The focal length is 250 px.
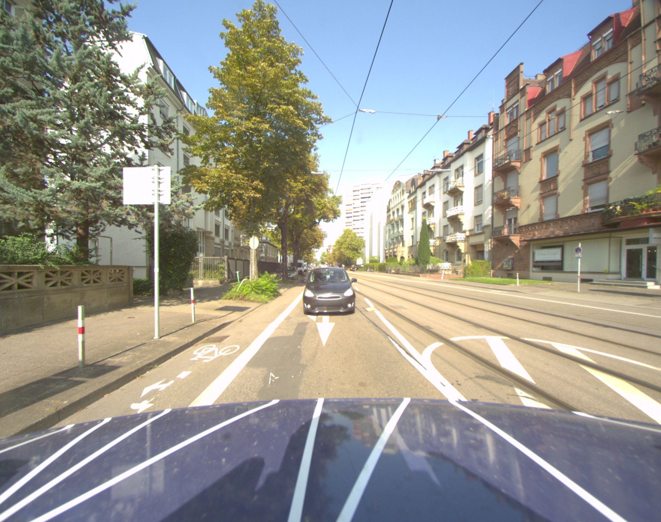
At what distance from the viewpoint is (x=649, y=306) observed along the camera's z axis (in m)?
10.9

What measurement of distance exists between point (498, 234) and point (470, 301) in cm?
2045

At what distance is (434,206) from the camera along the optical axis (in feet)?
135

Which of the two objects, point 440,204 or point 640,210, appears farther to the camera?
point 440,204

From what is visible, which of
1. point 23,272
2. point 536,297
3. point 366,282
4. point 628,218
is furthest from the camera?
point 366,282

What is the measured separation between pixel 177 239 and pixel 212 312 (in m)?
3.04

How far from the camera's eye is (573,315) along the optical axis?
8666mm

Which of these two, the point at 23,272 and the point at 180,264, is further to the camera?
the point at 180,264

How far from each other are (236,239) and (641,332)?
4202cm

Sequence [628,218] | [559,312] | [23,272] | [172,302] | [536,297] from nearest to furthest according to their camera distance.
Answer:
[23,272], [559,312], [172,302], [536,297], [628,218]

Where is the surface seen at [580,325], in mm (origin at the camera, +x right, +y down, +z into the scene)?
(6745, 1753, 7103)

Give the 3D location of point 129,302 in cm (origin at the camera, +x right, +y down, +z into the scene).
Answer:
(-695, 145, 845)

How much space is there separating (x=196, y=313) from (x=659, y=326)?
1379 cm

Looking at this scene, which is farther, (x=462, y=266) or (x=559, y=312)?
(x=462, y=266)

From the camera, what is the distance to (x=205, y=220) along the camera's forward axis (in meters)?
29.5

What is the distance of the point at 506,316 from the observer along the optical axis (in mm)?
8085

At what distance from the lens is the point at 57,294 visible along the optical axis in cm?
609

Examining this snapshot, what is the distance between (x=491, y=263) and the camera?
28.4 metres

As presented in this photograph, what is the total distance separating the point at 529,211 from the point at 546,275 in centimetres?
606

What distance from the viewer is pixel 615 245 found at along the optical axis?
17590 millimetres

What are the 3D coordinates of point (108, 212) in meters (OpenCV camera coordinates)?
(-6.07, -1.31, 6.75)

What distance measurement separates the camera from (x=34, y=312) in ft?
18.1

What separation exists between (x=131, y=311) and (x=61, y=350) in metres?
4.28
